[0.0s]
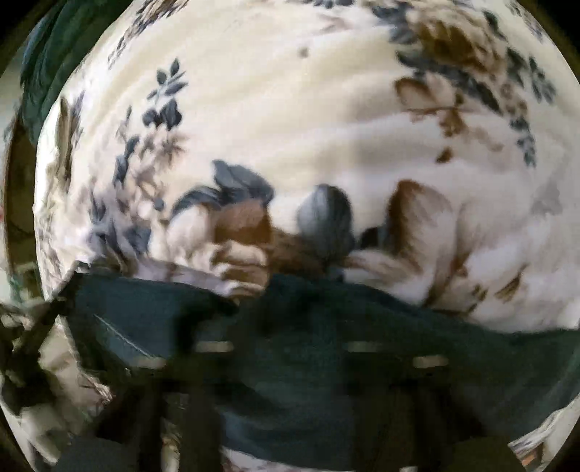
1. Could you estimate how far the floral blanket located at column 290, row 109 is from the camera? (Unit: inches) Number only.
4.0
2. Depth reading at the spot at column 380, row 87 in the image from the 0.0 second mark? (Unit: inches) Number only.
3.4
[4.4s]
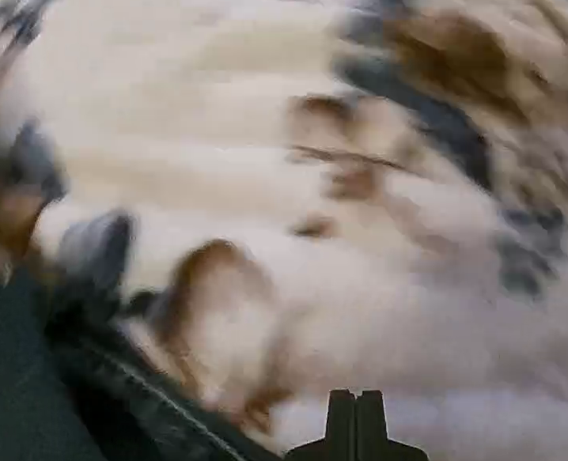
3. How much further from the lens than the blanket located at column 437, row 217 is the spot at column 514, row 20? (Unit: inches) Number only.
1.0
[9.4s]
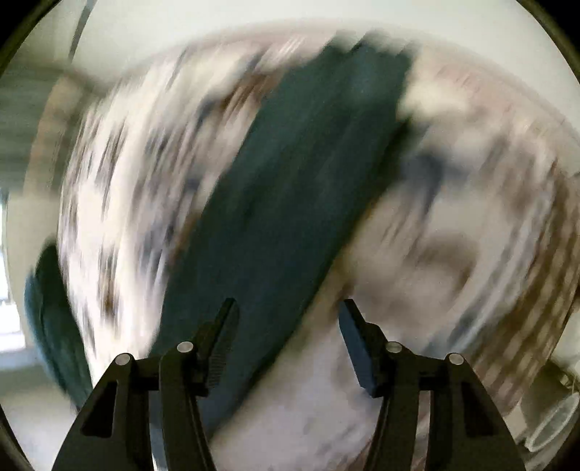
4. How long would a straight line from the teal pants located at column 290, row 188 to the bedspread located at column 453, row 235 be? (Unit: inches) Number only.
5.9
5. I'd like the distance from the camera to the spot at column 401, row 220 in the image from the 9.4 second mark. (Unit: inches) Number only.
6.7
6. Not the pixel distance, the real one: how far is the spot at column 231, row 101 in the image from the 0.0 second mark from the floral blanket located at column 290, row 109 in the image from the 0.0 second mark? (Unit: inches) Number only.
1.5
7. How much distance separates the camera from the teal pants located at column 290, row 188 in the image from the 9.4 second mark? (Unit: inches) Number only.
7.6
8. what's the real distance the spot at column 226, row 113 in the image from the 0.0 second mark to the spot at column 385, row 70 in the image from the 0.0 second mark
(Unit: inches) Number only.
3.7
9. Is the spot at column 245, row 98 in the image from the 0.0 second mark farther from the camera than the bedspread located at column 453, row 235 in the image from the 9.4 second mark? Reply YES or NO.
NO.
